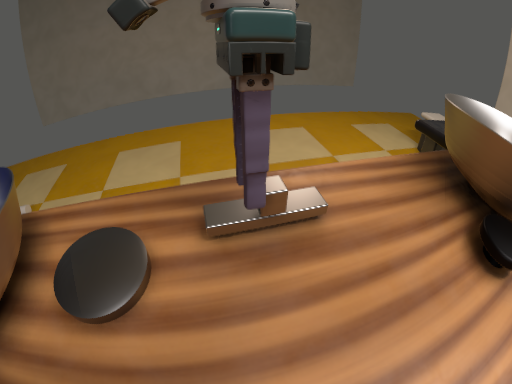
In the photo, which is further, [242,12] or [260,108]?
[260,108]

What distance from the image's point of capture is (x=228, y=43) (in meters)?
0.11

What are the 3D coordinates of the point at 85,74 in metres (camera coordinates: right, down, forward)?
(-3.094, -2.132, 3.237)

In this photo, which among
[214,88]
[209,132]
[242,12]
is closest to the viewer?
[242,12]

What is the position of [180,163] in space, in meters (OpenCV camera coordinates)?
(-0.678, -0.256, 2.081)

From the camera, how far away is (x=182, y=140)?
2457mm

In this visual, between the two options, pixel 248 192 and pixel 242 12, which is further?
pixel 248 192

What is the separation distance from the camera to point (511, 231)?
18.1 cm

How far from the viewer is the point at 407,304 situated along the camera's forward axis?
0.17 m

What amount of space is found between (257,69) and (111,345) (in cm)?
22.9

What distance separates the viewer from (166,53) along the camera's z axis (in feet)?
11.58

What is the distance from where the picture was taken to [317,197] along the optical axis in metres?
0.26

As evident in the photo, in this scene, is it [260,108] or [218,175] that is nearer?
[260,108]

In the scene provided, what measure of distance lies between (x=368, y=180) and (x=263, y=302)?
23.5 cm

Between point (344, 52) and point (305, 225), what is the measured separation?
5.33m

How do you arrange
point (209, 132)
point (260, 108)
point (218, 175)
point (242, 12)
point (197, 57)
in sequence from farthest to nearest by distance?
point (197, 57) → point (209, 132) → point (218, 175) → point (260, 108) → point (242, 12)

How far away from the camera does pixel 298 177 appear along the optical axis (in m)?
0.33

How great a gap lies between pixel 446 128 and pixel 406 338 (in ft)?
1.13

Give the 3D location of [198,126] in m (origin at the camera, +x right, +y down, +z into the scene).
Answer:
(-0.687, -0.783, 2.753)

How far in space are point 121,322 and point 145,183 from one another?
6.139 ft

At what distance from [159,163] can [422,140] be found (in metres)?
2.84

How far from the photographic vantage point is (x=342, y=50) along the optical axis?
4.24 m

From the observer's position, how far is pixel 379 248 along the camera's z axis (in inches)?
8.90
